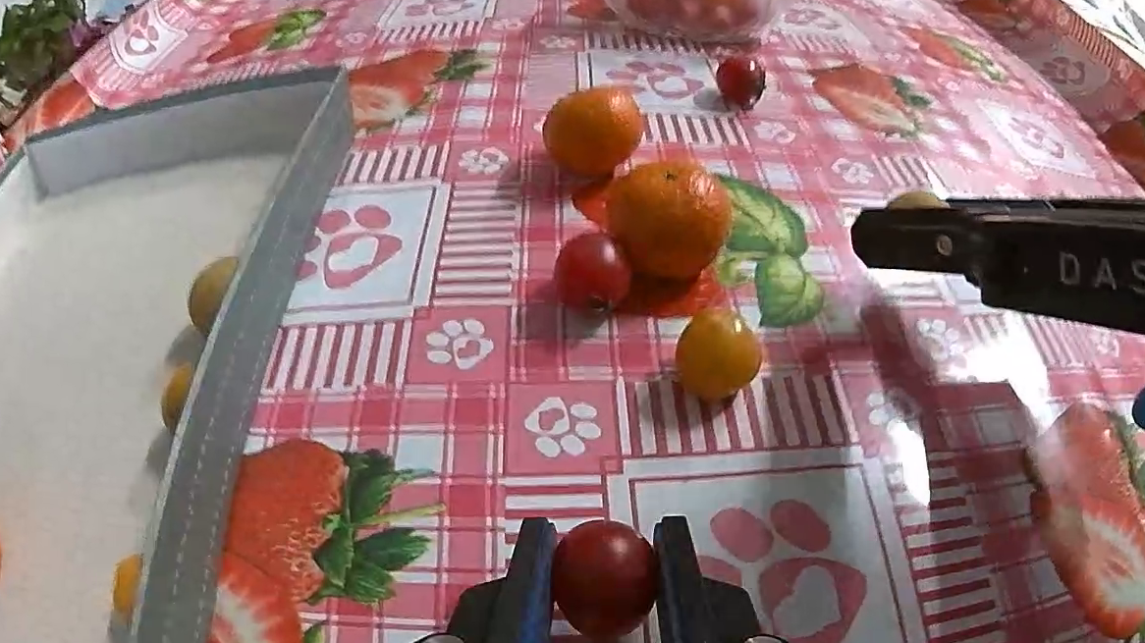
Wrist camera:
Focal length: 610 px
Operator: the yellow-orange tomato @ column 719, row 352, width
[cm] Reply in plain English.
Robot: Side to side, the width of the yellow-orange tomato @ column 719, row 352 is about 2.4 cm.
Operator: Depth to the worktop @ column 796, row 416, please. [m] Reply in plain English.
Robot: The worktop @ column 796, row 416 has a depth from the camera of 0.166 m.
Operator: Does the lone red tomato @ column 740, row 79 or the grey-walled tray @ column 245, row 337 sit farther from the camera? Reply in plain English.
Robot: Between the lone red tomato @ column 740, row 79 and the grey-walled tray @ column 245, row 337, the one lying at greater depth is the lone red tomato.
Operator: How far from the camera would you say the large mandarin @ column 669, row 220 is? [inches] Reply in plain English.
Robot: Measured from the camera, the large mandarin @ column 669, row 220 is 6.8 in away.
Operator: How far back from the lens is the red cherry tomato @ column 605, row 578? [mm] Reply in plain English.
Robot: The red cherry tomato @ column 605, row 578 appears at a camera distance of 108 mm.
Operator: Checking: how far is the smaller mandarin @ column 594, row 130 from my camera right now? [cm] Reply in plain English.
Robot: Seen from the camera, the smaller mandarin @ column 594, row 130 lies at a depth of 20.4 cm.
